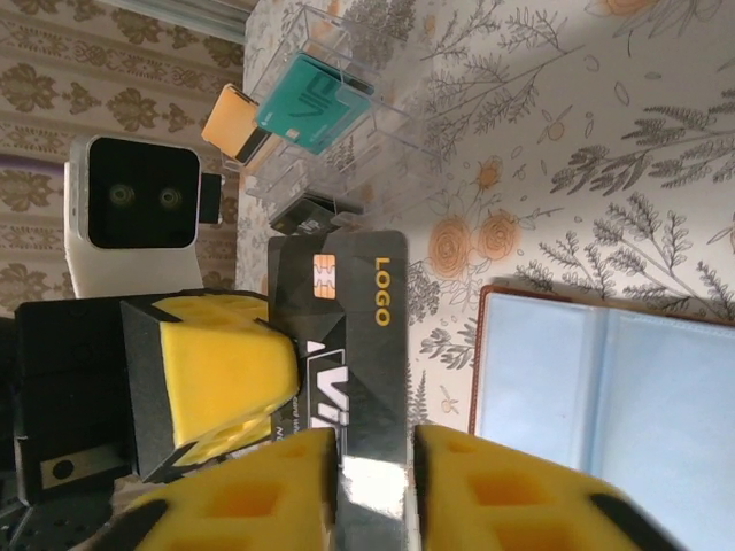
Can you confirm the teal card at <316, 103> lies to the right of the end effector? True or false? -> False.
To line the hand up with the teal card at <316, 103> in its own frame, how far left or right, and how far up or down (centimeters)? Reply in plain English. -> The alignment correction needed for the teal card at <316, 103> in the tool frame is 3.6 centimeters to the left and 4.9 centimeters up.
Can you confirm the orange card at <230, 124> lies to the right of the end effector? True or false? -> False.
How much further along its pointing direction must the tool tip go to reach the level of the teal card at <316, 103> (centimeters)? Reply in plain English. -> Counting only the direction the gripper points, the teal card at <316, 103> is ahead of the jaw tips by 25.4 centimeters.
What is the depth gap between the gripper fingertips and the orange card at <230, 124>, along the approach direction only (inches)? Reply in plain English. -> Only counting the approach direction, the orange card at <230, 124> is forward of the fingertip plane by 12.9 inches.
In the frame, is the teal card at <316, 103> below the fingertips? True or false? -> False.
